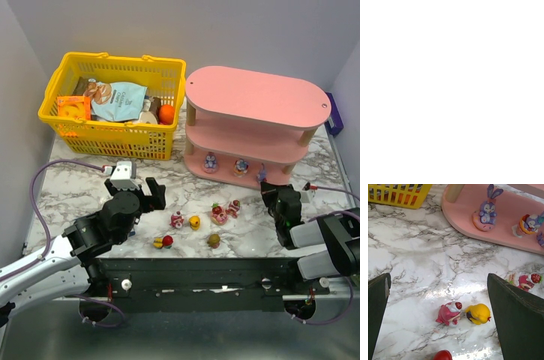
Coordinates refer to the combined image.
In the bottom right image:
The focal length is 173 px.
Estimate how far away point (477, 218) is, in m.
0.403
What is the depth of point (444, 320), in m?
0.318
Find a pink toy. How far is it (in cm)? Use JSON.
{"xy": [449, 313], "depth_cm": 29.8}
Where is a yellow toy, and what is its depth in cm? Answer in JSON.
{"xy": [479, 313], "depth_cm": 31.7}
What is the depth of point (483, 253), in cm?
43.2
